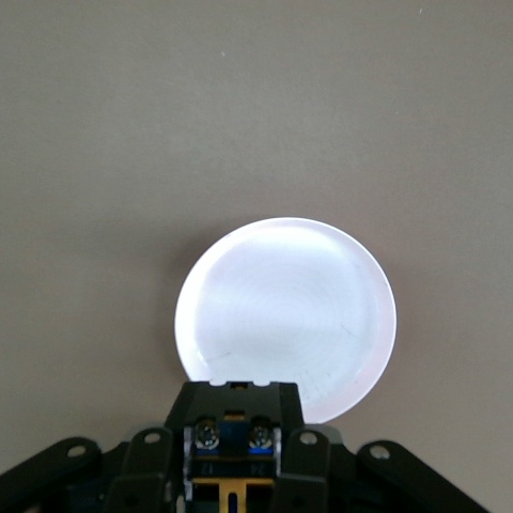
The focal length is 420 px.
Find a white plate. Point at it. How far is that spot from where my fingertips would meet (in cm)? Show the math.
Where the fingertips would meet: pixel (242, 408), depth ≈ 16.4 cm
White plate: pixel (286, 299), depth ≈ 35.7 cm
Forward = object depth - fingertip depth = 35.7 - 16.4 = 19.3 cm
Right of the fingertips ≈ 2.5 cm
Down from the fingertips ≈ -2.4 cm
Straight-line distance = √(forward² + right² + down²) = √(19.3² + 2.5² + (-2.4)²) = 19.6 cm
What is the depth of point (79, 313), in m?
0.354
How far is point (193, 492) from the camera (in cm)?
11.6
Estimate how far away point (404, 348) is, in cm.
37.4
